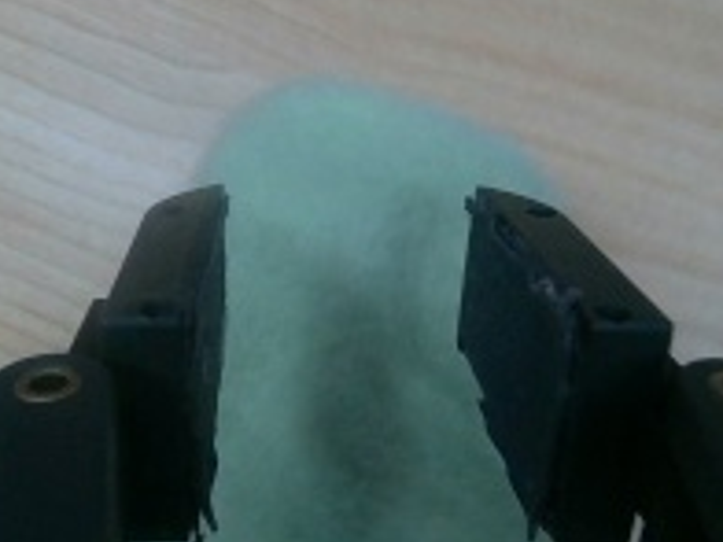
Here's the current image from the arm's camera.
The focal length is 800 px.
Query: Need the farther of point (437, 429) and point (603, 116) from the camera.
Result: point (603, 116)
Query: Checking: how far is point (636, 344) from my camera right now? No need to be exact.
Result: 7 cm
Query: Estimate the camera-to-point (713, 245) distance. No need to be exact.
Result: 16 cm
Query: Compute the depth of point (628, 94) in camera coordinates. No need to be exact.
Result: 17 cm
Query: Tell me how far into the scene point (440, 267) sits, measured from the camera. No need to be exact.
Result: 12 cm
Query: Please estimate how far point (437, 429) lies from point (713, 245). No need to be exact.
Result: 8 cm
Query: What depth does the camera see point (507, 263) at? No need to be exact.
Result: 8 cm
